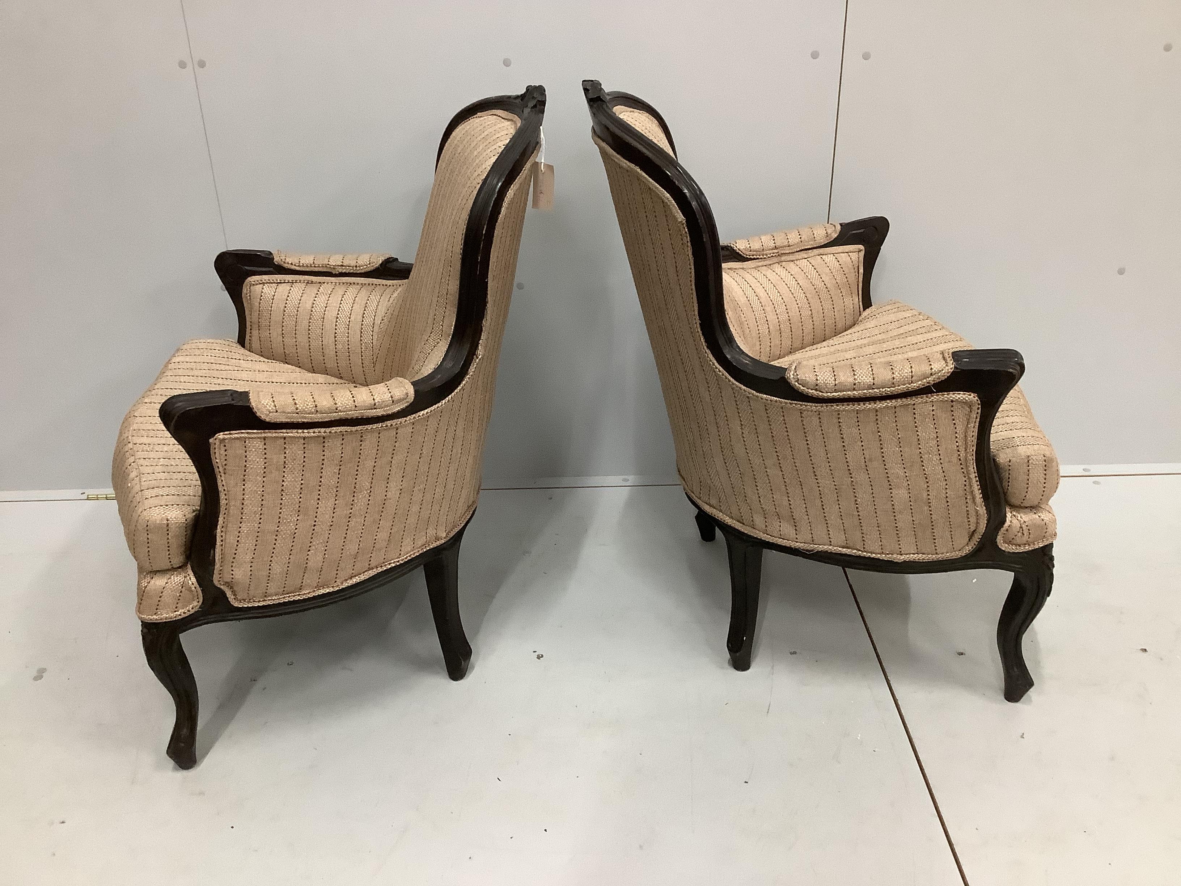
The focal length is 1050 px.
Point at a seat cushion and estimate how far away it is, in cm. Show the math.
Pixel: (925, 363)
Endpoints: (842, 332), (1057, 486)
Size in pixels = √((1057 − 842)² + (486 − 332)²) = 264 px
True size ≈ 36.3 cm
Depth = focal length × true size / size in pixels = 1050 × 36.3 / 264 = 144.4 cm
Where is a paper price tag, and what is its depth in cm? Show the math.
Pixel: (542, 178)
Endpoints: (542, 128), (544, 210)
Size in pixels = √((544 − 542)² + (210 − 128)²) = 82 px
True size ≈ 12.3 cm
Depth = focal length × true size / size in pixels = 1050 × 12.3 / 82 = 157.5 cm
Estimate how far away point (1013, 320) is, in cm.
204.6
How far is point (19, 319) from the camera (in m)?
2.01
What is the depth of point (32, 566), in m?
1.94
